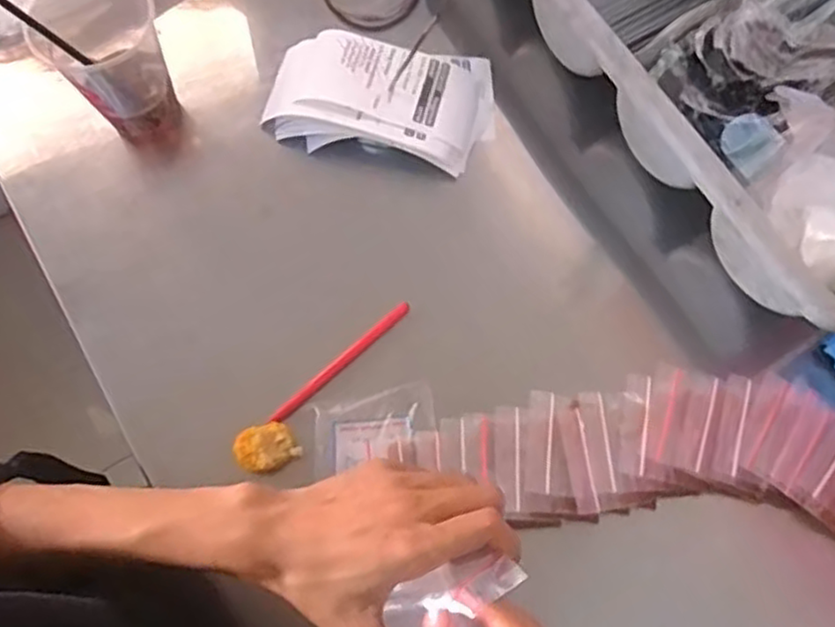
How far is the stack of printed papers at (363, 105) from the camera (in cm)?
57.2
